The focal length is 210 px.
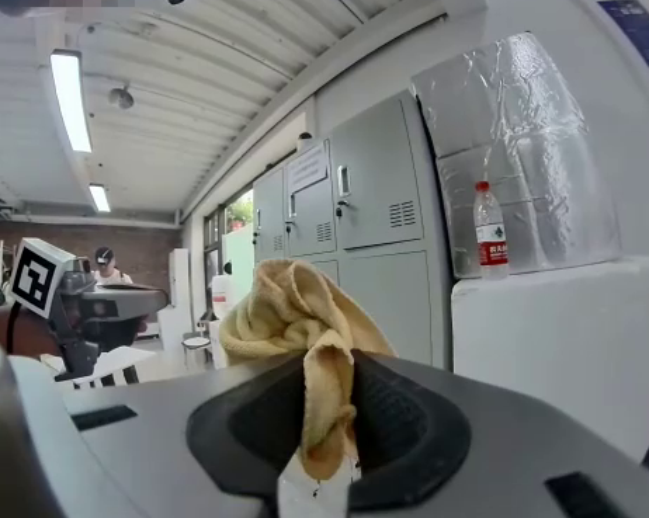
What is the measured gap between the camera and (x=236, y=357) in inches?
4.37

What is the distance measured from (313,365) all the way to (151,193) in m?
4.80

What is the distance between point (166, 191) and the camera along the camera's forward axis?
3403 millimetres

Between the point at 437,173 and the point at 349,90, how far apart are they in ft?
3.76

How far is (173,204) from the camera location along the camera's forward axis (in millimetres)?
4086

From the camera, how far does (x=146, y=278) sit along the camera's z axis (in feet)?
13.85

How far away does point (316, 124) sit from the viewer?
1.43 m

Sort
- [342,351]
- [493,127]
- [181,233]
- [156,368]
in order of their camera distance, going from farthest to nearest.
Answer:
1. [181,233]
2. [156,368]
3. [493,127]
4. [342,351]

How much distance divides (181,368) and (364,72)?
416.0 cm

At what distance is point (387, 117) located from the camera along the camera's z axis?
54.7cm

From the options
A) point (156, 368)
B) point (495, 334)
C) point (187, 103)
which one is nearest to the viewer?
point (495, 334)

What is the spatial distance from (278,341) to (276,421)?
4.2 centimetres

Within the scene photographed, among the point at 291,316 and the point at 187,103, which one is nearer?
the point at 291,316

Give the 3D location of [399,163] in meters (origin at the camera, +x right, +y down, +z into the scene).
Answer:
(0.207, -0.263, 0.531)

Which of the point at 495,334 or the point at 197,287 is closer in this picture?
the point at 495,334

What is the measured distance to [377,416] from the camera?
0.08 metres

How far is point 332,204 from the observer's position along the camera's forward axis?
0.71 meters

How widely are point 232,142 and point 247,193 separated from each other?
0.81 meters

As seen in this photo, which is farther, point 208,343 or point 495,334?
point 208,343

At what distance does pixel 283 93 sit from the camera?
5.066ft

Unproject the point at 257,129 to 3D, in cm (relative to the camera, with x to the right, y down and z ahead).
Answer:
(-67.1, -126.8, 184.2)

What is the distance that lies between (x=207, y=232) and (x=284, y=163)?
3932 mm

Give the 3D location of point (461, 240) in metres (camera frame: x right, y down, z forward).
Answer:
(0.360, -0.045, 0.495)
